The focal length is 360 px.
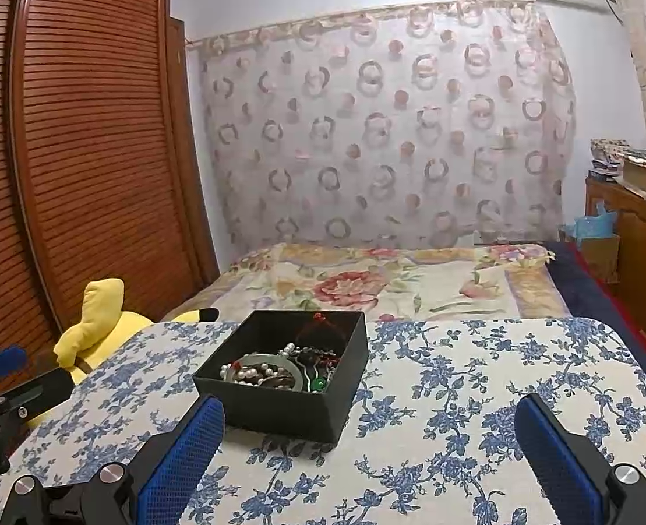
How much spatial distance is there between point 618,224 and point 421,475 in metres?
1.891

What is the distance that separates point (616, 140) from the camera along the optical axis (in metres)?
1.599

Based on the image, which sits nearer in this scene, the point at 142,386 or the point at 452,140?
the point at 142,386

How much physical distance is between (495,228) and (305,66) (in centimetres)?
153.4

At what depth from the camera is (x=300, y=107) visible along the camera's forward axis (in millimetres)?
2076

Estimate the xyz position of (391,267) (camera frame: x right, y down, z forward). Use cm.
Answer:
(26.1, 1.9, 135.5)

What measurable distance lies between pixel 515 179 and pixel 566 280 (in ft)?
3.496

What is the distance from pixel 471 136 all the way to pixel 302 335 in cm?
191.9

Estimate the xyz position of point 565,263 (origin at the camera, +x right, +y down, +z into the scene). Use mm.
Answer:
(897, -15, 1122)

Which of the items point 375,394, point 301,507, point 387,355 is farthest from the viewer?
point 387,355

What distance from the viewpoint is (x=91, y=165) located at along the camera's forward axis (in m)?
0.926

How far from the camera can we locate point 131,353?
46.6cm

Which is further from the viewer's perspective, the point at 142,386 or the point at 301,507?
the point at 142,386

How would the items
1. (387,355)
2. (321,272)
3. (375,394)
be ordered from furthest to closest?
(321,272) → (387,355) → (375,394)

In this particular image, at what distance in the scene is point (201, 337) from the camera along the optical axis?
1.587 feet

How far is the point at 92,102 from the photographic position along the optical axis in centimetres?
89.2

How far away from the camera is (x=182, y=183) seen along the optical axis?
4.515 feet

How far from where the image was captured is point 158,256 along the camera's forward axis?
49.27 inches

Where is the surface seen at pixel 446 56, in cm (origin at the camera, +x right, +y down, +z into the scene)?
(66.9, -122.6, 176.1)

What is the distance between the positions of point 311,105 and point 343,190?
572 millimetres

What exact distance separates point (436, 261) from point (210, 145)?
1.722m

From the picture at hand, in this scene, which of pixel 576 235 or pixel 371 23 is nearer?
pixel 576 235

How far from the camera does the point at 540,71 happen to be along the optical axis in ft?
5.283
